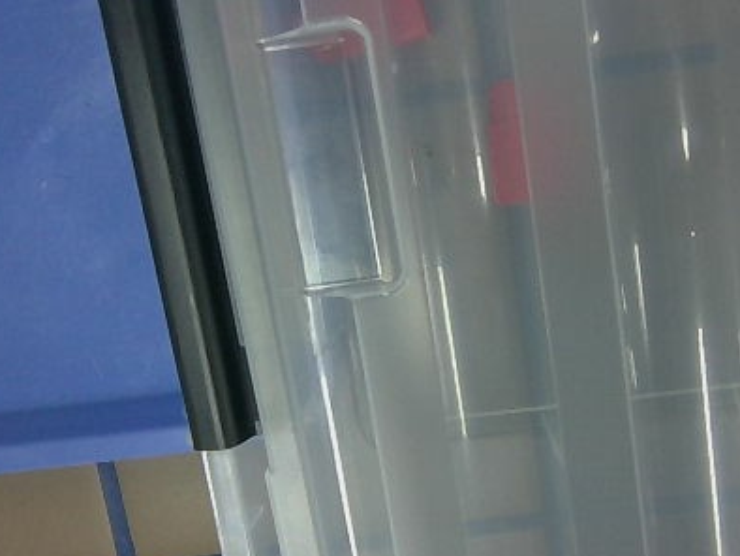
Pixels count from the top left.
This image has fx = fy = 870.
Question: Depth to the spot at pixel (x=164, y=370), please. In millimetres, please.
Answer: 478 mm

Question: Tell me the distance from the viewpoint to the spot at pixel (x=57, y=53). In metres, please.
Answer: 0.451 m

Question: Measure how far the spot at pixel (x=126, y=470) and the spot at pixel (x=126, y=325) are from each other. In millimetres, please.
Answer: 83 mm

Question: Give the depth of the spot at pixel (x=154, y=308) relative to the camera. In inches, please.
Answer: 18.6 in

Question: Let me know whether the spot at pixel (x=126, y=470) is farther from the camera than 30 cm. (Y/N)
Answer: Y

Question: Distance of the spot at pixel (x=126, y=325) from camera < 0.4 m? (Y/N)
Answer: N

